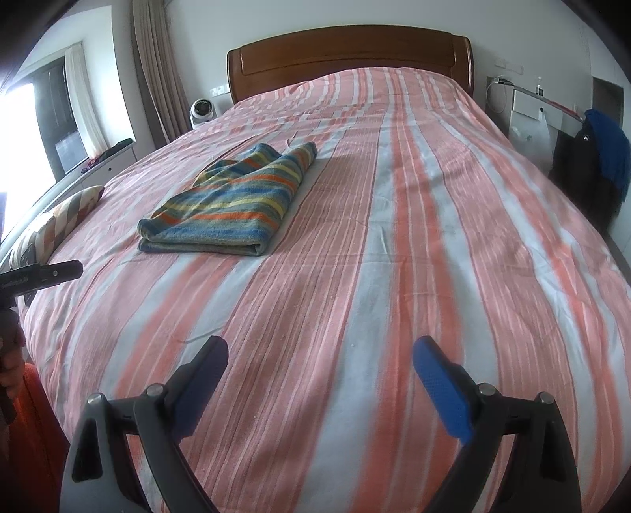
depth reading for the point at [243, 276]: 0.193 metres
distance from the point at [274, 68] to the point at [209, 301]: 1.871 metres
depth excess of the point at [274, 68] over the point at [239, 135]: 0.638 metres
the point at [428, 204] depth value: 0.250 metres
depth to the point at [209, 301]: 0.176 metres
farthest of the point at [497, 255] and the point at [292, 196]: the point at [292, 196]
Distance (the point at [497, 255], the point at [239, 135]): 0.735 metres
